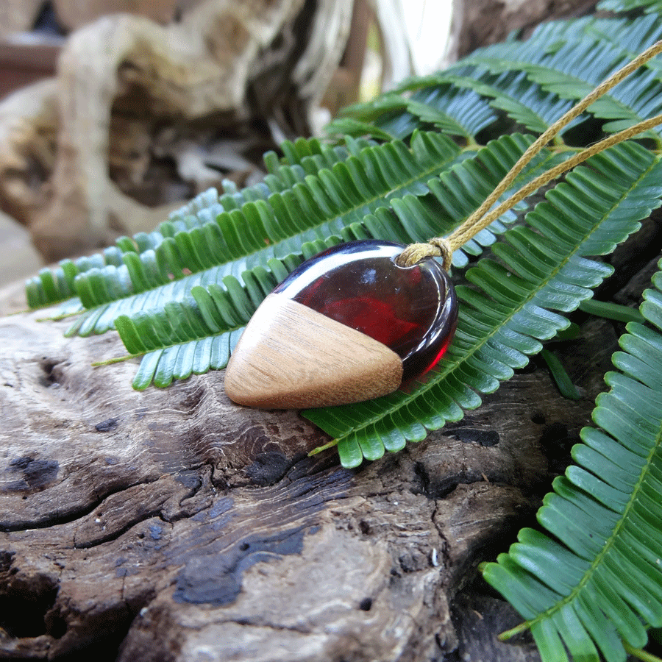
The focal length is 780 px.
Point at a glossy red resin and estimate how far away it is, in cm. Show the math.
Position in the image: (381, 299)
Endpoints: (303, 263), (453, 331)
Size in pixels = sqrt((453 - 303)^2 + (331 - 263)^2) = 165 px
Actual size ≈ 2.5 cm
Depth = focal length * actual size / size in pixels = 780 * 2.5 / 165 = 11.8 cm
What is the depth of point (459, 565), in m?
0.109
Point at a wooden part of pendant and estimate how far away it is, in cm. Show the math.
Position in the image: (306, 361)
Endpoints: (232, 354), (401, 368)
Size in pixels = sqrt((401 - 232)^2 + (368 - 354)^2) = 170 px
Actual size ≈ 2.6 cm
Depth = focal length * actual size / size in pixels = 780 * 2.6 / 170 = 11.9 cm
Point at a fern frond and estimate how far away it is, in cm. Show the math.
Position in the image: (378, 223)
Endpoints: (84, 334), (551, 154)
Size in pixels = sqrt((551 - 84)^2 + (334 - 154)^2) = 500 px
Actual size ≈ 8.8 cm
Depth = focal length * actual size / size in pixels = 780 * 8.8 / 500 = 13.7 cm
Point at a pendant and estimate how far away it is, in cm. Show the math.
Position in the image: (344, 330)
Endpoints: (225, 381), (450, 282)
Size in pixels = sqrt((450 - 225)^2 + (381 - 282)^2) = 246 px
Actual size ≈ 3.8 cm
Depth = focal length * actual size / size in pixels = 780 * 3.8 / 246 = 12.0 cm
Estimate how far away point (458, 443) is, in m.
0.123
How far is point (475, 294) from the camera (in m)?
0.127
